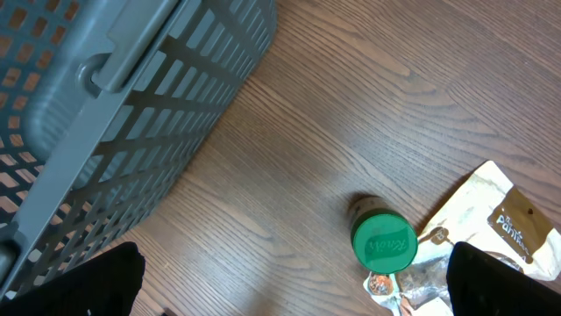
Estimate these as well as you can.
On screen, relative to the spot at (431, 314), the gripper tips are higher.
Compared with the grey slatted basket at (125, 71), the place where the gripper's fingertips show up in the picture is lower.
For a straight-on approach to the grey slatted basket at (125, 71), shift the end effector 3in left and 2in up.
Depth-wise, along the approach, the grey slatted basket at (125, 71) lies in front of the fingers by 3in.
